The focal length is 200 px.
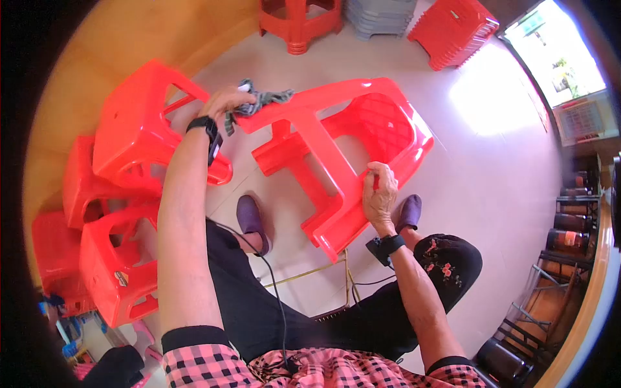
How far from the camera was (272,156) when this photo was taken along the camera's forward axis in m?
0.697

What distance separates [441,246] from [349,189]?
25.7cm

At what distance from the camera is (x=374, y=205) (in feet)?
1.273

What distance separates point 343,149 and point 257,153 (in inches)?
13.14

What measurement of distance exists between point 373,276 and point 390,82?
67.1 cm

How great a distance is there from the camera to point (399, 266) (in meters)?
0.356

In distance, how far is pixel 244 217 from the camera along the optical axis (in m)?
0.670

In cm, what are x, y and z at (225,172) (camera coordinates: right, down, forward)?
(-39.5, -11.9, 71.3)

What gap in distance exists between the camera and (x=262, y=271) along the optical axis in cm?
74.0

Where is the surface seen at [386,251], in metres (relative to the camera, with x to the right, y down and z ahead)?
(0.124, 0.099, 0.386)

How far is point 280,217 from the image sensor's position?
0.747 metres

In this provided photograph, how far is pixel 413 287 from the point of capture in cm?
32.2

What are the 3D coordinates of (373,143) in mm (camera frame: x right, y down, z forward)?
(193, -241, 767)

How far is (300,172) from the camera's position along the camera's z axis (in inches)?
28.83

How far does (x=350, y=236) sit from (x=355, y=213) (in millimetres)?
49

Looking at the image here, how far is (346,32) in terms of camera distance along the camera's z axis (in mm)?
837

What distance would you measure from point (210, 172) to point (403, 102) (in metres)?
0.736
